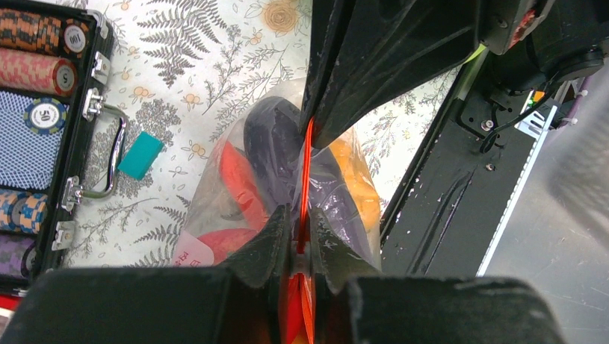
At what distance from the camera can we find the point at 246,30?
1.309ft

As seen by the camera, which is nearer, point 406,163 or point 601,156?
point 406,163

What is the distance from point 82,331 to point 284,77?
15.35 inches

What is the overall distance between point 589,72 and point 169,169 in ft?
1.478

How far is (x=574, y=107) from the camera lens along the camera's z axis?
0.426 meters

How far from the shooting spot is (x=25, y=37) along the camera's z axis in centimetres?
33.2

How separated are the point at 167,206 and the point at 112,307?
361 mm

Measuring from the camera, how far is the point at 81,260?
348 mm

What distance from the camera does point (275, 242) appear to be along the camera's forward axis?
3.84 inches

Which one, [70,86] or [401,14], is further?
[70,86]

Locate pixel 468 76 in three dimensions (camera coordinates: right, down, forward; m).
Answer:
(0.214, -0.125, 0.417)

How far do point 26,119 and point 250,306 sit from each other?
409 mm

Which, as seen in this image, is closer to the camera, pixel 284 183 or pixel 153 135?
pixel 284 183

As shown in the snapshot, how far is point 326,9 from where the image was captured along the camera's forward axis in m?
0.107

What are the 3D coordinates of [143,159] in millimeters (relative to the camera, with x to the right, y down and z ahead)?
(-179, -14, 357)

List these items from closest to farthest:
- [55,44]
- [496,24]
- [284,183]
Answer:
[496,24] → [284,183] → [55,44]

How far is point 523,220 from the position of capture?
0.404 metres

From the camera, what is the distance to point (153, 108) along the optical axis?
37.6cm

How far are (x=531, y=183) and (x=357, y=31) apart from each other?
1.384 ft

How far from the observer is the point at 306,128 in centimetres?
14.7

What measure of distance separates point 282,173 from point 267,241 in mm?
58

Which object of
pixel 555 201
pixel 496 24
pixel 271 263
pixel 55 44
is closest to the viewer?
pixel 271 263

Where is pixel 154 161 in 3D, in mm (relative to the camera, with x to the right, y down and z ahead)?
(-173, -12, 368)
